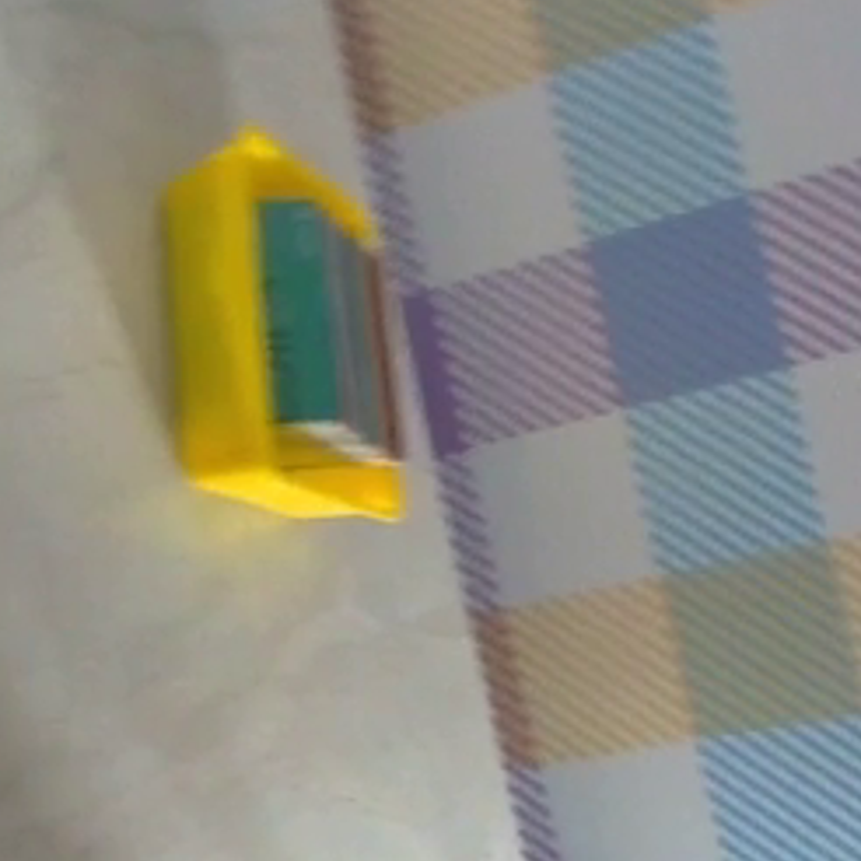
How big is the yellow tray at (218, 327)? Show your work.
Real size ≈ 13.9 cm
Edge pixels: (262, 130), (293, 517)
Size in the image = √((293 - 262)² + (517 - 130)²) = 388 px
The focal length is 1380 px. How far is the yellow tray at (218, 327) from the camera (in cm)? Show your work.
Depth = focal length × real size / size in the image = 1380 × 13.9 / 388 = 49.4 cm
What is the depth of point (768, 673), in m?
0.70
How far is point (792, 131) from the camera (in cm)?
66.8
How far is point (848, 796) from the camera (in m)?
0.69
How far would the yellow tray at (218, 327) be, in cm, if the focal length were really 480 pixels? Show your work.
Depth = focal length × real size / size in the image = 480 × 13.9 / 388 = 17.2 cm
